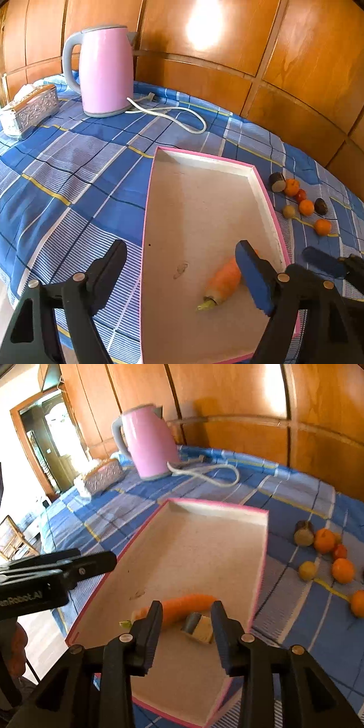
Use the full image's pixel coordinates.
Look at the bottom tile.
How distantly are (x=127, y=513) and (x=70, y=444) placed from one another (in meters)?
3.755

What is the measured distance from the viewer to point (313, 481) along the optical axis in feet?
1.017

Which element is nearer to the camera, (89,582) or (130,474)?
(89,582)

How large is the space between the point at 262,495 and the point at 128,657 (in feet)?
1.189

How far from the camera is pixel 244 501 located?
31.8 cm

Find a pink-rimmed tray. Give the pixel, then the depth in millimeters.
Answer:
(260,565), 194 millimeters

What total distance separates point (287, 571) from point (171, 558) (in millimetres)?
166

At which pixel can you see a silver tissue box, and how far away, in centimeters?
[103, 476], 53.1 centimeters

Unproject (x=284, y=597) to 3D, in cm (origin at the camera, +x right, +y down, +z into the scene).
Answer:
(12.5, 6.0, 17.6)

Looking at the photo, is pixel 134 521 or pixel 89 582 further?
pixel 134 521

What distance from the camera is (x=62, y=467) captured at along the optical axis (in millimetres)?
2873

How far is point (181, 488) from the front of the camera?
0.407 metres

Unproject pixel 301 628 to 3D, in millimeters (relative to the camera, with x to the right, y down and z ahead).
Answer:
(135, 90, 142)

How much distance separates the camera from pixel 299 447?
311 mm

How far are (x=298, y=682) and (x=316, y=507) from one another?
1.130ft

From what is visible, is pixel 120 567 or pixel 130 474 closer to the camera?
pixel 120 567

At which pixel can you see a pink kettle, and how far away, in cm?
(151,442), 41.7 cm

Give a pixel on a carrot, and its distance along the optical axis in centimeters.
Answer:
[187,607], 17.4 centimeters

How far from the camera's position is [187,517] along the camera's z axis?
0.314 metres

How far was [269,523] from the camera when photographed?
269mm

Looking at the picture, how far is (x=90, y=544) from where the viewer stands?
0.328 meters
